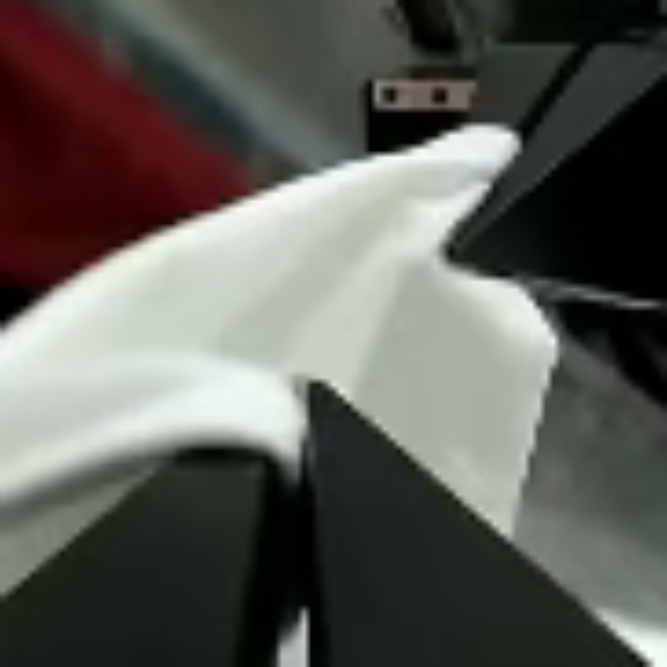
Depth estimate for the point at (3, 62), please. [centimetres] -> It's 96.4 cm away.
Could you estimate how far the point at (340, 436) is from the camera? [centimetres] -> Close to 15.7 cm.
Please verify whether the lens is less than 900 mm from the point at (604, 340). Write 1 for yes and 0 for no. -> 0
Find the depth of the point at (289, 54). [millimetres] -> I'd estimate 1366 mm.
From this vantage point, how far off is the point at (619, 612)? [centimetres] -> The depth is 110.6 cm.
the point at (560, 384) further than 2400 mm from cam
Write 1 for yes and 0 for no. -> 0
